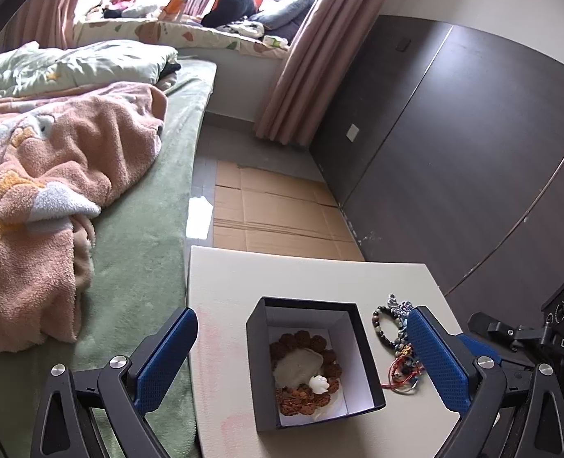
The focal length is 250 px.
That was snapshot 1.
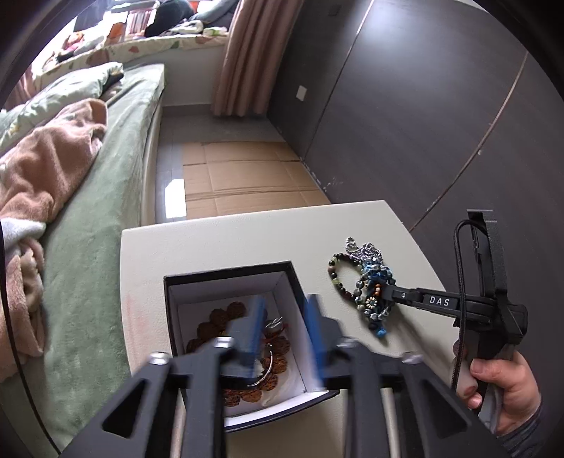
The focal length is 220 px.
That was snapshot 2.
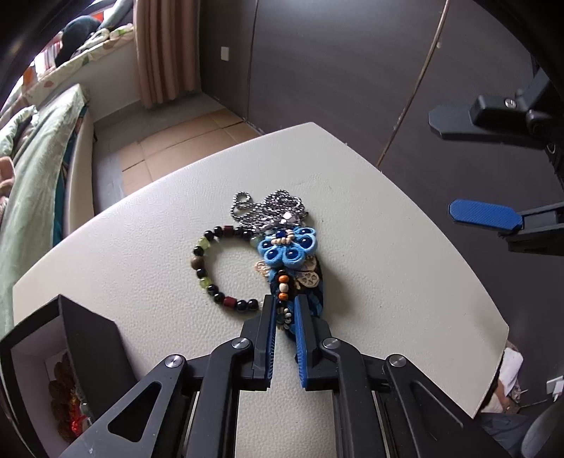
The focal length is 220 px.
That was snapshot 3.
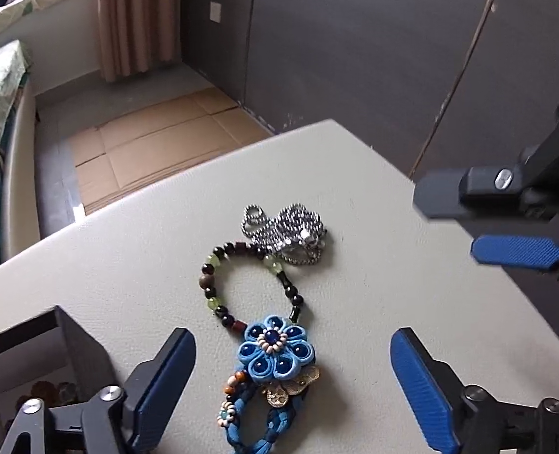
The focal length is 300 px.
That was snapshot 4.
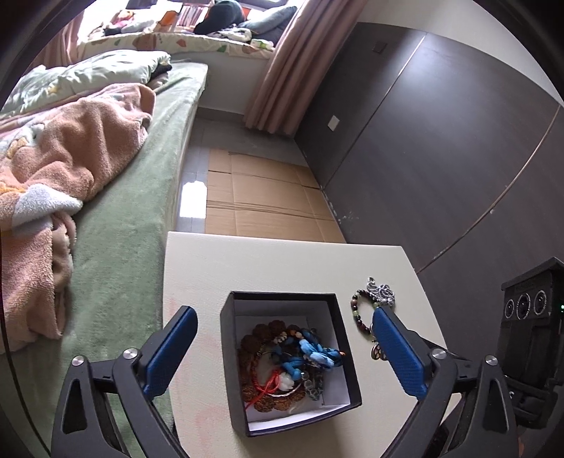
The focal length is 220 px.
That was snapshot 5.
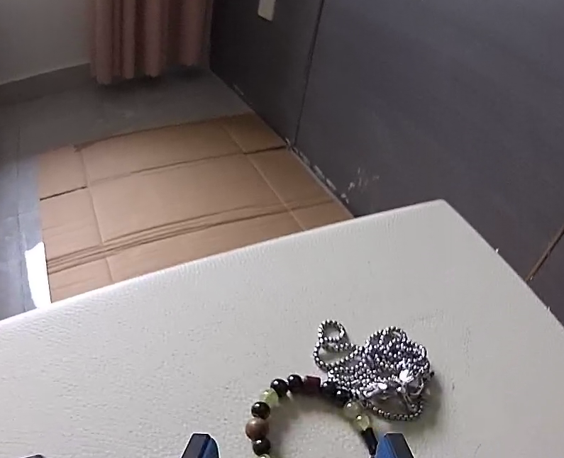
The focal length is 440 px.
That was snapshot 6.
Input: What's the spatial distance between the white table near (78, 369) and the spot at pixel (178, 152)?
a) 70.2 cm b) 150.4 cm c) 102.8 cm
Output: c
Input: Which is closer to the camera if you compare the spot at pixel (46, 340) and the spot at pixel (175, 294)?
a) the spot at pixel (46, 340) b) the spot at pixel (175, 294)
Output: a
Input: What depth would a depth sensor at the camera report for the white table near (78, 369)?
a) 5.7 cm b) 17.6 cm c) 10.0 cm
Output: b
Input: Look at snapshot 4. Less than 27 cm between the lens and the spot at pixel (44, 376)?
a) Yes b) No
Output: a
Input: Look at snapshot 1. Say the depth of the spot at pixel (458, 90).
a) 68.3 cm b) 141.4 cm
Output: a
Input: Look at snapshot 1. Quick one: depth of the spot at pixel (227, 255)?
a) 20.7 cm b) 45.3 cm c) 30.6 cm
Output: c
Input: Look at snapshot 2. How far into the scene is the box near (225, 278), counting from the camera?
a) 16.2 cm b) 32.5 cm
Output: a
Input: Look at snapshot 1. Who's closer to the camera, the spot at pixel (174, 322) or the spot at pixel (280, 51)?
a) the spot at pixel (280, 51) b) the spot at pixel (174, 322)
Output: b
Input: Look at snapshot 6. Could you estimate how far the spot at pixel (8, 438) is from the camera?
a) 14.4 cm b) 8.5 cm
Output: a
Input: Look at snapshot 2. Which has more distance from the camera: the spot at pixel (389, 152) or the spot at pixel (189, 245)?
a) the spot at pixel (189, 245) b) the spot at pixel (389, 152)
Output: b
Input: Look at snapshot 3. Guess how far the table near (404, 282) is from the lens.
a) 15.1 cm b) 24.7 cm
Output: a
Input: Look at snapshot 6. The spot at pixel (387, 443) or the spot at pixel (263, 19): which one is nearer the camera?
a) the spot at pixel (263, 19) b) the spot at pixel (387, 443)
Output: b
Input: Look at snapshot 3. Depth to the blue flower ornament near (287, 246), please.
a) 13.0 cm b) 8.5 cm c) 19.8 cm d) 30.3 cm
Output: a
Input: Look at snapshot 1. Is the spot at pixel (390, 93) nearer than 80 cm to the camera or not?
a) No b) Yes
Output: a
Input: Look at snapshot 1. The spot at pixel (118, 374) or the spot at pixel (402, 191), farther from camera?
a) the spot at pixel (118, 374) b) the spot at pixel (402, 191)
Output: b
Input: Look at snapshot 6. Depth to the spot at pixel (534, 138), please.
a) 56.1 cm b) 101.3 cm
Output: a
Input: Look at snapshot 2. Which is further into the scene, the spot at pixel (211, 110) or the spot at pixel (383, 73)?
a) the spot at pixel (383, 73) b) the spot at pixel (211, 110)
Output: b
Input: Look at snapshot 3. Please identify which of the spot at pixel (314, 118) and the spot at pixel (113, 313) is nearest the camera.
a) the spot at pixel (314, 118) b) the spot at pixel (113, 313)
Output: b
